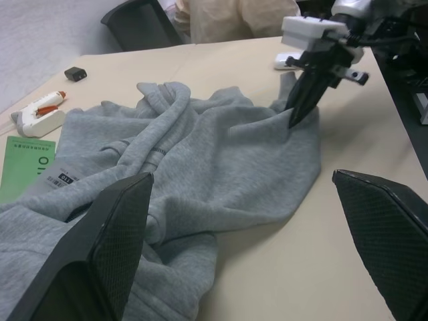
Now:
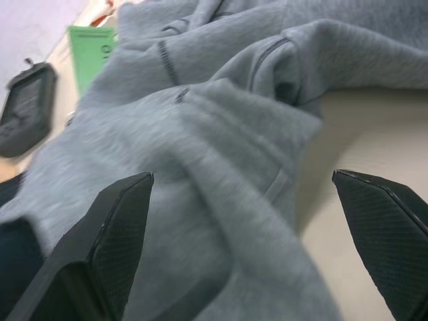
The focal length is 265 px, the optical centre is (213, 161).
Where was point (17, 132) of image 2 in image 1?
out of view
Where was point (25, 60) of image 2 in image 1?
out of view
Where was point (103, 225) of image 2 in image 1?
on the gripper
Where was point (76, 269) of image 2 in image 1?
on the gripper
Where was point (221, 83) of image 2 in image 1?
hidden
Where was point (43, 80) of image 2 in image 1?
out of view
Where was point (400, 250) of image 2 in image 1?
on the gripper
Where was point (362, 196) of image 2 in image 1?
on the gripper
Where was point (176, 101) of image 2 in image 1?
hidden
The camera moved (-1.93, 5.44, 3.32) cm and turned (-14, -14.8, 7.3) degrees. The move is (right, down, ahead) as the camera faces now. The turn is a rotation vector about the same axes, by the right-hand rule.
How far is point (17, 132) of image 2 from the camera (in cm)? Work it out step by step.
Match in image 1: out of view, so can't triangulate
Depth by eye ≈ 37.8 cm
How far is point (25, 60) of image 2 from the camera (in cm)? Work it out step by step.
Match in image 1: out of view, so can't triangulate
Depth by eye ≈ 52.1 cm
